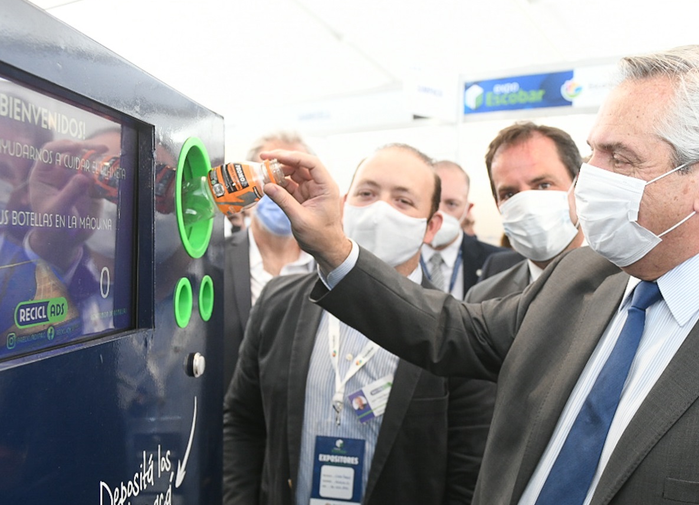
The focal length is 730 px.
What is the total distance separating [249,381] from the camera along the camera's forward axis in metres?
1.90

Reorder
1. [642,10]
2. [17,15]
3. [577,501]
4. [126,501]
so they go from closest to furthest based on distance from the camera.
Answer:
[17,15], [126,501], [577,501], [642,10]

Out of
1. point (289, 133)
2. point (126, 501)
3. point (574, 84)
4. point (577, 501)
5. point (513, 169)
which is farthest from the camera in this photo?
point (574, 84)

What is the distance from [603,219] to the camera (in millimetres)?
1228

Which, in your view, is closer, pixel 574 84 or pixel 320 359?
pixel 320 359

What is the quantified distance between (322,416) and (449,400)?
306 mm

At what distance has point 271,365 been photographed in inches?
71.1

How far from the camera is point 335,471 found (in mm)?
1692

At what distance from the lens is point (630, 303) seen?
1.27 metres

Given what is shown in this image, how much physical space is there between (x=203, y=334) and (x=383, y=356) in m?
0.68

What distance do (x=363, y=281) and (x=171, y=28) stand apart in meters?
6.48

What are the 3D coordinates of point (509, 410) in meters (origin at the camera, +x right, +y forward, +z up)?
(0.30, 1.34, -0.29)

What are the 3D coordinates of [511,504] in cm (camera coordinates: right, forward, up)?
(28, 122, -43)

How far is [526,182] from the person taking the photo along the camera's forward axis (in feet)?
7.42

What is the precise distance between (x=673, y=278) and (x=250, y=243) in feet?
6.83

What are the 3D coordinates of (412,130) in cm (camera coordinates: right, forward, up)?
(48, 557, 92)

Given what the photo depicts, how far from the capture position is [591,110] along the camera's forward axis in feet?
14.2

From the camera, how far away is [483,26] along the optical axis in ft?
25.1

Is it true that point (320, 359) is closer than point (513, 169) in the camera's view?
Yes

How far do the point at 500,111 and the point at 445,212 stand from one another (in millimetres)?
916

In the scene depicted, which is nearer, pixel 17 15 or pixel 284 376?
pixel 17 15

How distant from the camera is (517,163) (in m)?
2.27

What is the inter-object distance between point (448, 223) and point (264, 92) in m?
5.30
